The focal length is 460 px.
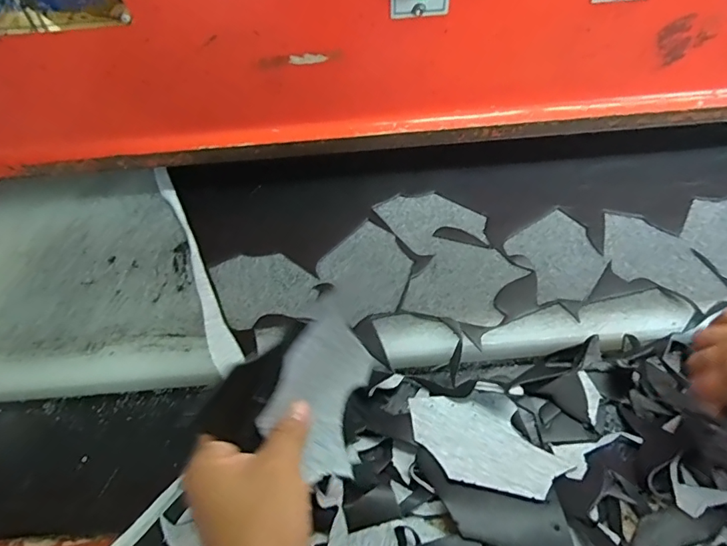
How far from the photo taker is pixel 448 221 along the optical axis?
0.57 metres

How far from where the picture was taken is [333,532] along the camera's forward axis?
36.1cm

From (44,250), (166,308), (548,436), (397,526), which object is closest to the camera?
(397,526)

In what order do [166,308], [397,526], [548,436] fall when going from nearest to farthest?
1. [397,526]
2. [548,436]
3. [166,308]

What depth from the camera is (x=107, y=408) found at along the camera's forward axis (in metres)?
0.47

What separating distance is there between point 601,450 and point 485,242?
24.4 centimetres

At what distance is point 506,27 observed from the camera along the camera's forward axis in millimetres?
518

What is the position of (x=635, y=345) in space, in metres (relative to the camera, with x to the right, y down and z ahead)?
(0.273, 0.073, 0.465)

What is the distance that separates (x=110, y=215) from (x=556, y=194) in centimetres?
56.3

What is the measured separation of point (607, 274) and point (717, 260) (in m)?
0.12

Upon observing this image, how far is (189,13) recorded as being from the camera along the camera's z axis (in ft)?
1.56

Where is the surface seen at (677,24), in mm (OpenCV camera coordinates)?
(358, -283, 528)

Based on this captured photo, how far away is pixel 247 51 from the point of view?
0.51 m

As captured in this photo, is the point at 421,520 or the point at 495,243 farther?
the point at 495,243

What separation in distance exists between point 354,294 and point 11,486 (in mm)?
363

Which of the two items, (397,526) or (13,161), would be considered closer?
(397,526)

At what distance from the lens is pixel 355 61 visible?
528 mm

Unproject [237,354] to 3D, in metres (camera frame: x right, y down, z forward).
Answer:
(-0.125, 0.080, 0.461)

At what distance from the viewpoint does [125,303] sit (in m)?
0.51

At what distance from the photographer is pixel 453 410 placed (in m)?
0.44

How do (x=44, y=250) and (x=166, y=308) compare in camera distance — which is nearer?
(x=166, y=308)

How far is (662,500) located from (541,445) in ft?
0.32

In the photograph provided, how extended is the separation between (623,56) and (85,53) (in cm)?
60.4
